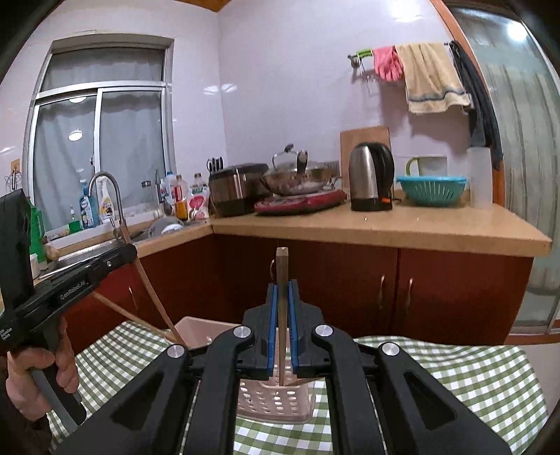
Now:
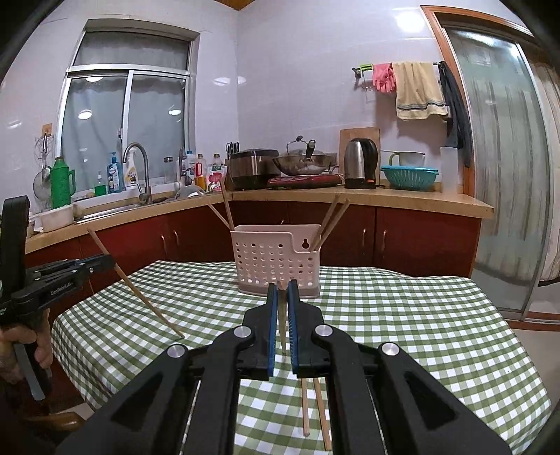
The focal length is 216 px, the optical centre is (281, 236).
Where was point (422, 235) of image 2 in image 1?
[462, 284]
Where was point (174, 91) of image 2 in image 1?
[151, 105]
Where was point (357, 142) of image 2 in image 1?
[364, 149]
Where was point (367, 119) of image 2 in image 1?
[372, 116]
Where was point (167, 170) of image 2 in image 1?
[146, 197]
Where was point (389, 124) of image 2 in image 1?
[399, 121]
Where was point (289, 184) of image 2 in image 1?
[280, 210]
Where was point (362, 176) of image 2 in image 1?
[375, 194]
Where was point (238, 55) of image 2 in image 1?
[219, 59]
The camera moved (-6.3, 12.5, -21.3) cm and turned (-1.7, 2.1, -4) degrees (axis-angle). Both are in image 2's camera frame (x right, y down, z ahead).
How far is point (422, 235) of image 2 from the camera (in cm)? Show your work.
Same point in image 1: (462, 284)
Lens distortion: too large to triangulate
Depth ≈ 57.2 cm
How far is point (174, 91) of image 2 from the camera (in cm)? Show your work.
Same point in image 1: (151, 105)
Lens distortion: too large to triangulate
Depth ≈ 134.5 cm
